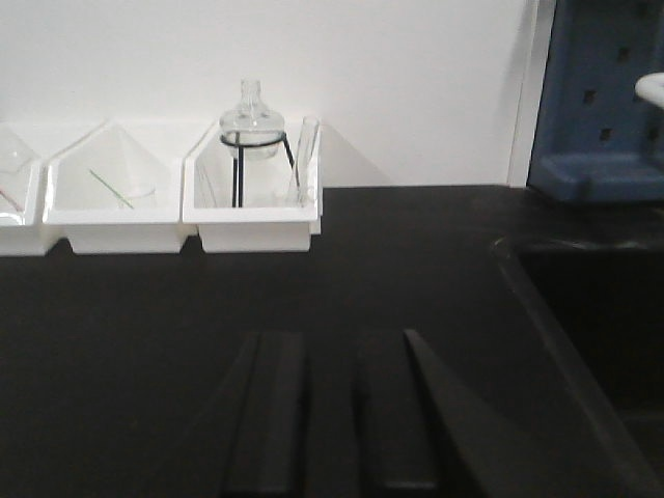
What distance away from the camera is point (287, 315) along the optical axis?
49.9cm

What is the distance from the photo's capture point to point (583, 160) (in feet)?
2.53

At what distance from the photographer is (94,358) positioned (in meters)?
0.44

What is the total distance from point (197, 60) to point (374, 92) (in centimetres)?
25.5

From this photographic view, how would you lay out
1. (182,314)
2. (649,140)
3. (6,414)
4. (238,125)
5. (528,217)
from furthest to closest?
(649,140), (528,217), (238,125), (182,314), (6,414)

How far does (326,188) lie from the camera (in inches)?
31.10

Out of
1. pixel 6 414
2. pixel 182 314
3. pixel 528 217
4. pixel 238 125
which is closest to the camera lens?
pixel 6 414

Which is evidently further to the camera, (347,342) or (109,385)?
(347,342)

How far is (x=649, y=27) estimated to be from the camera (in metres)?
0.69

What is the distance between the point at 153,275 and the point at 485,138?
531 mm

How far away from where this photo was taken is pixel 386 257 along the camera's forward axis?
0.60 meters

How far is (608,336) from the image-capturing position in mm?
650

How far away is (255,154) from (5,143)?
0.36m

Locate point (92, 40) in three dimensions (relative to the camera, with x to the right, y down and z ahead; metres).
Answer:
(-0.325, -0.260, 0.702)

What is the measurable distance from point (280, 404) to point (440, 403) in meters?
0.03

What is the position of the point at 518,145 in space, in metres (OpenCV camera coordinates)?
(0.288, -0.134, 0.799)

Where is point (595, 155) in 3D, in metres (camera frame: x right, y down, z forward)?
(0.397, -0.116, 0.781)

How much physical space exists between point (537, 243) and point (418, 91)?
28.1 centimetres

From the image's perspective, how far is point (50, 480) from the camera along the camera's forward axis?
1.117 feet

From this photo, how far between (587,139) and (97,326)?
70.5 cm

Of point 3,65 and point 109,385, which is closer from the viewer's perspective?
point 109,385

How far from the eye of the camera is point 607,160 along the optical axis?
2.527ft

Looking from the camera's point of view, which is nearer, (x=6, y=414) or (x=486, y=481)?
(x=486, y=481)
